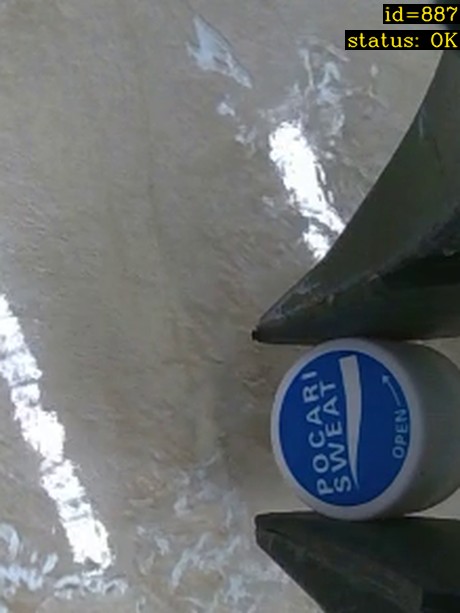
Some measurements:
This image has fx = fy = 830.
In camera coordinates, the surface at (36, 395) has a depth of 15.6cm.
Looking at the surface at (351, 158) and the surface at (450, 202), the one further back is the surface at (351, 158).
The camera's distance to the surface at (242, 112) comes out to 16.7cm.
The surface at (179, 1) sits 16.8cm from the camera.
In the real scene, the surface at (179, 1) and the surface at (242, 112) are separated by 2.4cm, point to point.
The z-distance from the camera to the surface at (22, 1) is 16.3cm.
